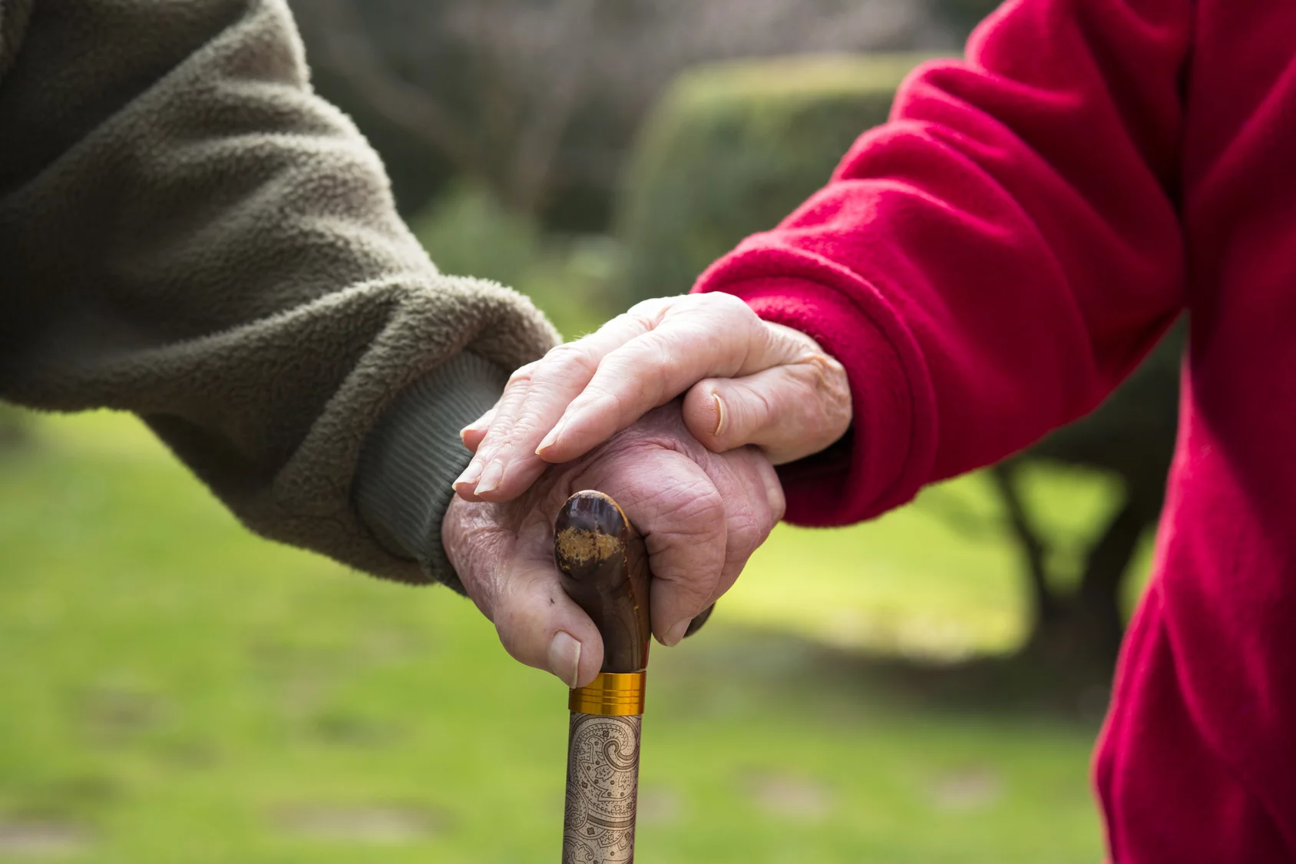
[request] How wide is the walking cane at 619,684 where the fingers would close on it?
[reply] 0.025 m
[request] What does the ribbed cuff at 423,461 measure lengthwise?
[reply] 0.085 m
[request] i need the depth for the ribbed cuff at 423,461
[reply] 0.843 m
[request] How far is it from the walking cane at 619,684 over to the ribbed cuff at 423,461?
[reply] 0.155 m
